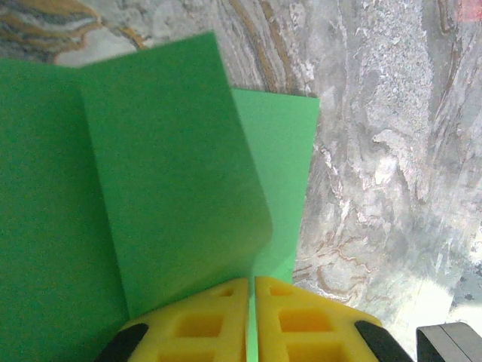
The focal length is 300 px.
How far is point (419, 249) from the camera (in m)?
0.241
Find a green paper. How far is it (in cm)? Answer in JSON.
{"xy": [186, 207], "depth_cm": 6.8}
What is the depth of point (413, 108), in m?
0.151
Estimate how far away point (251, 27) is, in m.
0.069
